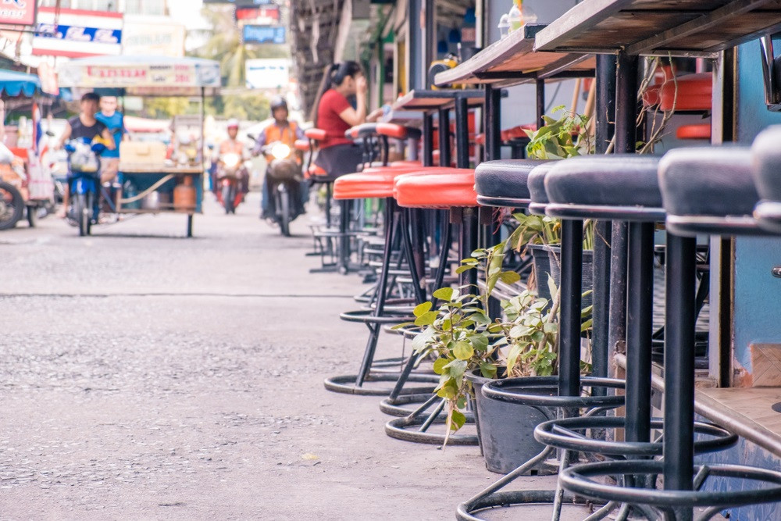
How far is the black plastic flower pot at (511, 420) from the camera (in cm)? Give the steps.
Endpoints: (491, 379), (491, 472)
Actual span ≈ 24.6 cm
Apparent span = 472 - 379 = 93 px
Focal length ≈ 1060 px
Distance from the camera = focal length * actual span / apparent span = 1060 * 24.6 / 93 = 280.4 cm
